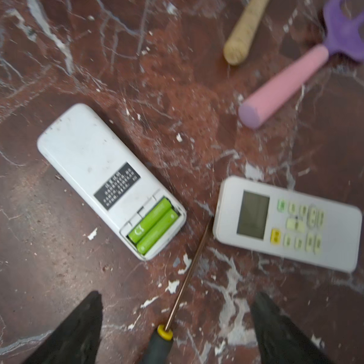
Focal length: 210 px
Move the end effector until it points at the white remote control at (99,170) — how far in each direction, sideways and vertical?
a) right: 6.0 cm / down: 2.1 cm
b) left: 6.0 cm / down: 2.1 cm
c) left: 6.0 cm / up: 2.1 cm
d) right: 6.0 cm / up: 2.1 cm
c)
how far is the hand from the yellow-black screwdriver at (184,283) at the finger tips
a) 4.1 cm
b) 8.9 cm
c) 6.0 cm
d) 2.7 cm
b)
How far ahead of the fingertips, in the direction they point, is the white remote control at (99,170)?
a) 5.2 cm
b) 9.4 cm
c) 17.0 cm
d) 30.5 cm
b)
